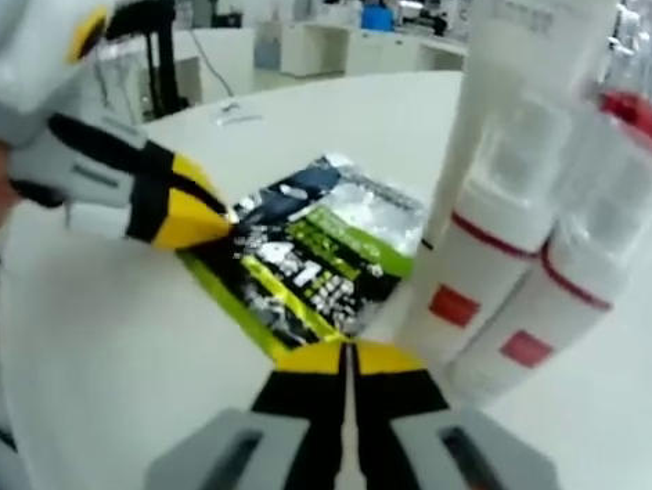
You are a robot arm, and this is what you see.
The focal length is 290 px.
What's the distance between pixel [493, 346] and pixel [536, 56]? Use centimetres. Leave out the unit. 9.7
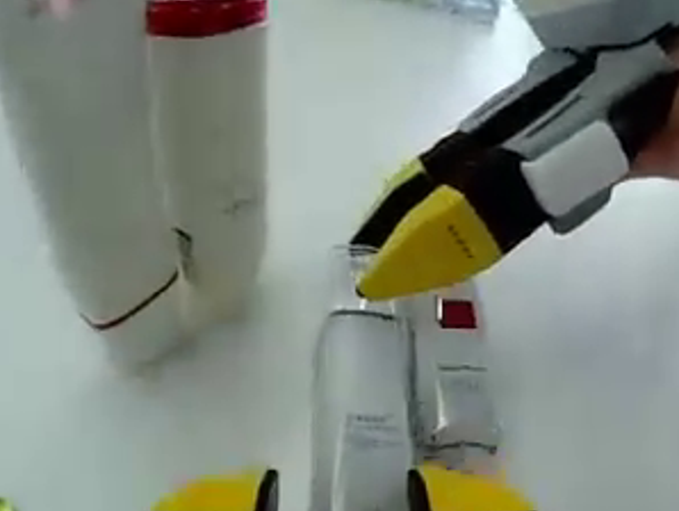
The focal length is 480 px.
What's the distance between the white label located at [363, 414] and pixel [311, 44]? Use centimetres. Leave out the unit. 52.1
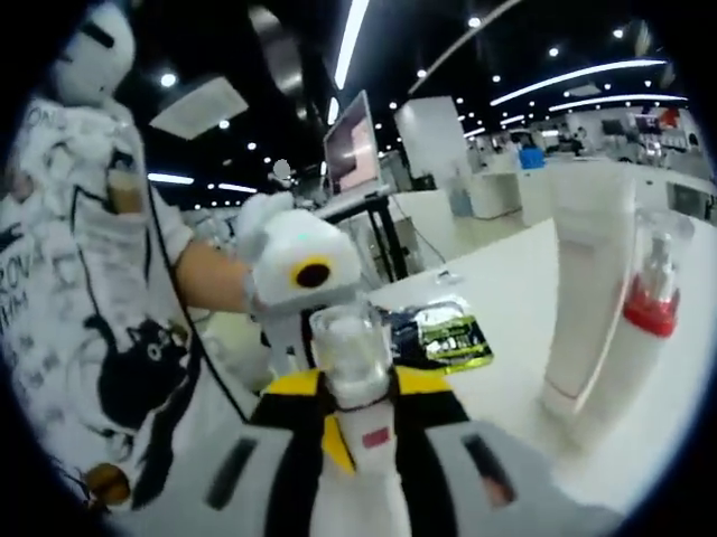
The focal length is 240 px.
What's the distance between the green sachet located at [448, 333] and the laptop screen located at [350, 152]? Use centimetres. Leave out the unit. 51.3
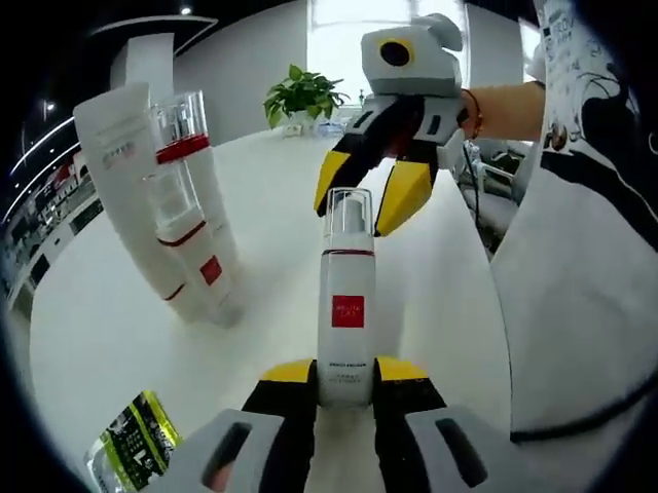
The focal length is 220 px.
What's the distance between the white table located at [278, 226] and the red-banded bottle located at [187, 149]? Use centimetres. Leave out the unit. 15.4
